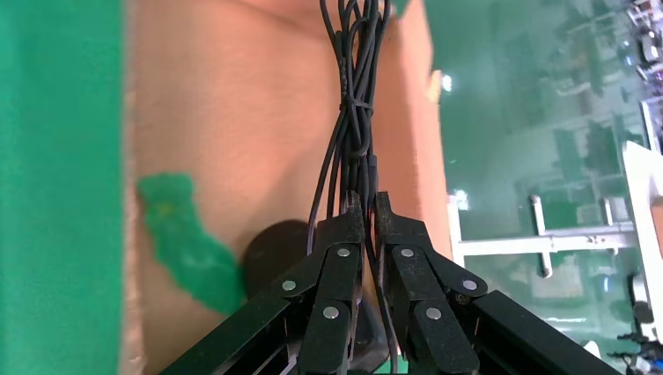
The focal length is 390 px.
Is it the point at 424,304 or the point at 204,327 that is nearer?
the point at 424,304

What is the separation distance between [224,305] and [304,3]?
0.204 m

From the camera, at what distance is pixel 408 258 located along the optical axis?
0.359ft

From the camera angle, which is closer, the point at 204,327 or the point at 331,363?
the point at 331,363

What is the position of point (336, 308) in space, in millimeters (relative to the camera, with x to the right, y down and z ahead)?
(1, 28, 89)

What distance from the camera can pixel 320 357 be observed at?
7.4cm

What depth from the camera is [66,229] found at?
163mm

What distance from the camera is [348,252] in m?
0.114

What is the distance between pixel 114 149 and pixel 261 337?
13.5 cm

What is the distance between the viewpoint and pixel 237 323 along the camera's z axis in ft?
0.285

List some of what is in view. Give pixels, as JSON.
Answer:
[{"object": "box floor", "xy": [231, 113]}]

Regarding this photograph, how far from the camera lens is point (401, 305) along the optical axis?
99 mm

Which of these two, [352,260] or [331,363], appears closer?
[331,363]

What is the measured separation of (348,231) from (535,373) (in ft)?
0.216

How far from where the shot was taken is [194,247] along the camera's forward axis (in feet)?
0.671

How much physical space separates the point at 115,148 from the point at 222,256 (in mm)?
77

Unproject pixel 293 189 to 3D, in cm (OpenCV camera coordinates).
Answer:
(-2.4, 0.2, 25.1)

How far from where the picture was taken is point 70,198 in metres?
0.166
